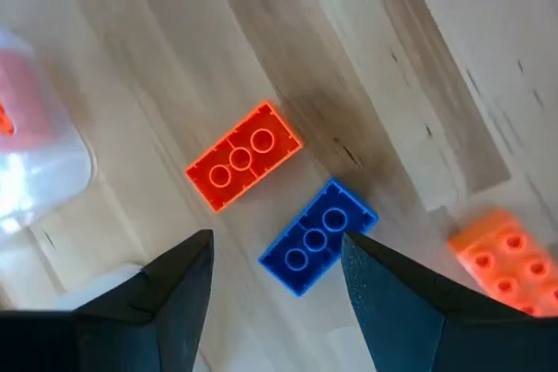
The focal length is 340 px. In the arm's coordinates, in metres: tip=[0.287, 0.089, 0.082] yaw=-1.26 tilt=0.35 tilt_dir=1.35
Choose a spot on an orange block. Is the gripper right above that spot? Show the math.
Orange block: pixel (260, 144)
Spot straight below the gripper: (313, 200)
Gap right in the picture ≈ -0.030 m
Gap up in the picture ≈ 0.031 m
Picture right, in the arm's axes = (cos(yaw), sin(yaw)) = (cos(-1.26), sin(-1.26)) = (0.306, -0.952)
Picture up, in the arm's axes = (-sin(yaw), cos(yaw)) = (0.952, 0.306)
Move = gap right × picture right + gap up × picture up = -0.030 × (0.306, -0.952) + 0.031 × (0.952, 0.306) = (0.020, 0.038) m
Goal = tip + move = (0.287, 0.089) + (0.020, 0.038) = (0.307, 0.127) m
Distance to move = √(0.020² + 0.038²) = 0.043 m
Lined up (within 0.02 m)? 0.043 ≥ 0.02, so no
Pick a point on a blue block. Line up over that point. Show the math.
Blue block: pixel (304, 252)
Spot straight below the gripper: (313, 200)
Gap right in the picture ≈ -0.004 m
Gap up in the picture ≈ -0.030 m
Picture right, in the arm's axes = (cos(yaw), sin(yaw)) = (cos(-1.26), sin(-1.26)) = (0.306, -0.952)
Picture up, in the arm's axes = (-sin(yaw), cos(yaw)) = (0.952, 0.306)
Move = gap right × picture right + gap up × picture up = -0.004 × (0.306, -0.952) + (-0.030) × (0.952, 0.306) = (-0.030, -0.005) m
Goal = tip + move = (0.287, 0.089) + (-0.030, -0.005) = (0.257, 0.084) m
Distance to move = √((-0.030)² + (-0.005)²) = 0.030 m
Lined up before the move (within 0.02 m)? 0.030 ≥ 0.02, so no
